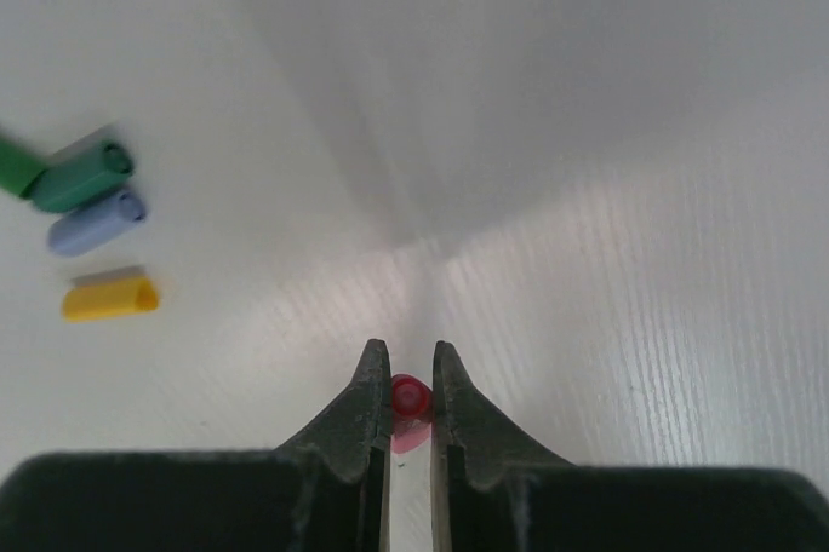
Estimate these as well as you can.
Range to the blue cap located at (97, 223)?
16 centimetres.
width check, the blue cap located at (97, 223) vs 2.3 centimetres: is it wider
No.
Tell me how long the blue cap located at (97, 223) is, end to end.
3 centimetres.
